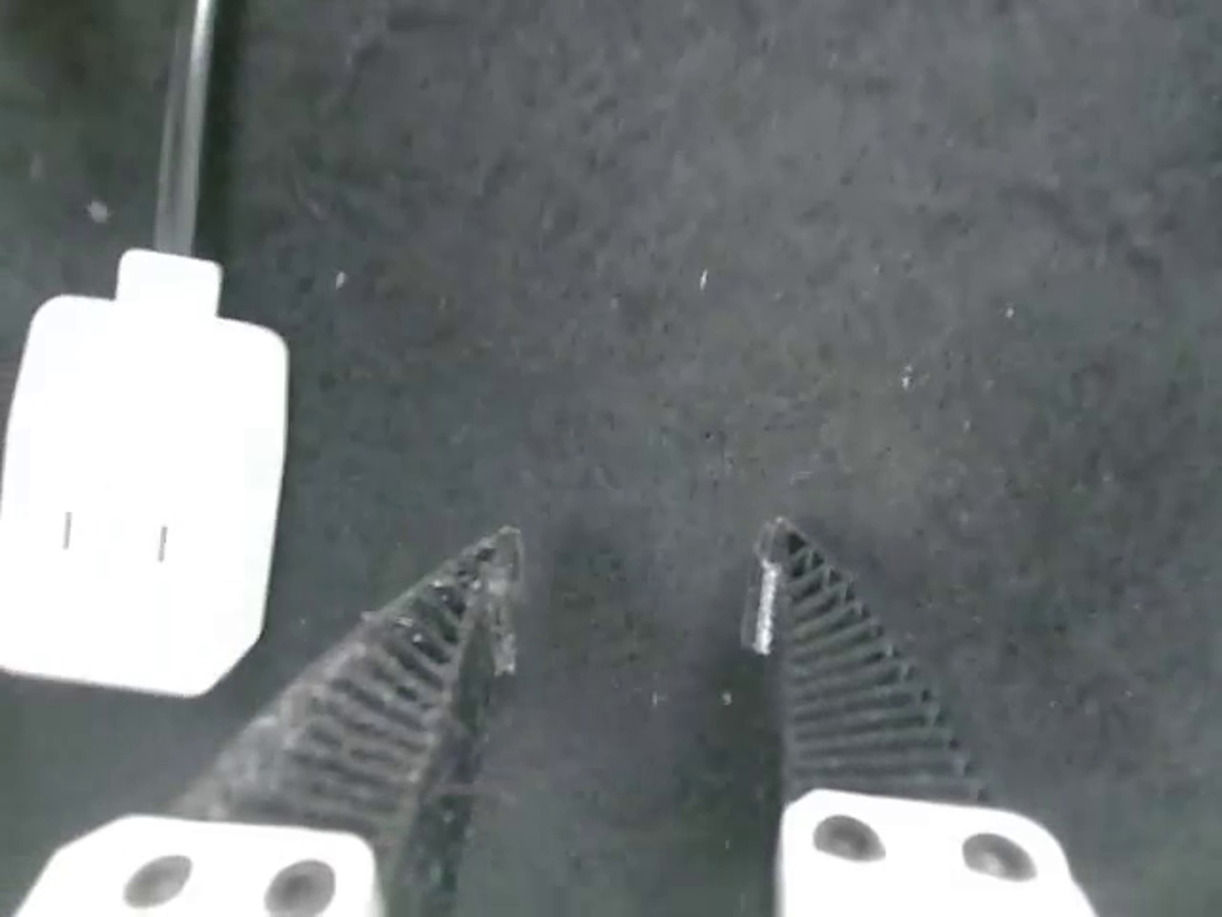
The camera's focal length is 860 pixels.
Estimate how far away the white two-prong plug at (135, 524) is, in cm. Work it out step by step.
Real span ≈ 5.6 cm
Edges: (116, 686), (168, 255)
Apparent span = √((168 − 116)² + (686 − 255)²) = 434 px
Depth = focal length × real span ÷ apparent span = 860 × 5.6 ÷ 434 = 11.1 cm
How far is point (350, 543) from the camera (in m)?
0.134
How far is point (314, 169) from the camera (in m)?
0.126
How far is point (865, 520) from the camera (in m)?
0.137
